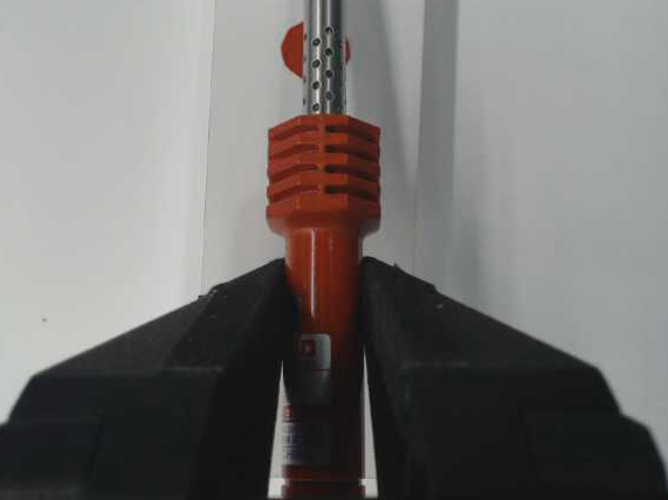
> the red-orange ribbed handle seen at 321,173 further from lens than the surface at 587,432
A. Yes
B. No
A. Yes
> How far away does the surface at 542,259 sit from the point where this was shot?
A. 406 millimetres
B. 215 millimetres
B. 215 millimetres
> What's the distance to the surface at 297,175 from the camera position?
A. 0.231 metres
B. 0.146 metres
B. 0.146 metres
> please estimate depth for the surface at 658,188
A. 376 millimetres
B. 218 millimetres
B. 218 millimetres
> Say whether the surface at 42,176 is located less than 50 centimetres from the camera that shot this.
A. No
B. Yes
B. Yes
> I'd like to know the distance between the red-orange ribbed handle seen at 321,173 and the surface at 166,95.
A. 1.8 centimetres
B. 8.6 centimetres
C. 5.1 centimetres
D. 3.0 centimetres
B. 8.6 centimetres
